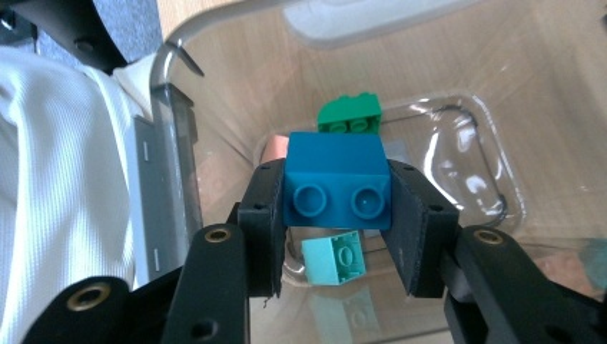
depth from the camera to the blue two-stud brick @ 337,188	9.6 centimeters
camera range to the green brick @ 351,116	22.8 centimeters
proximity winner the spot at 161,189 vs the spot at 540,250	the spot at 161,189
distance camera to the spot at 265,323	23.3 centimeters
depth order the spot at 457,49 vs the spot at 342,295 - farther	the spot at 457,49
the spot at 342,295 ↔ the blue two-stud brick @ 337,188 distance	16.5 centimeters
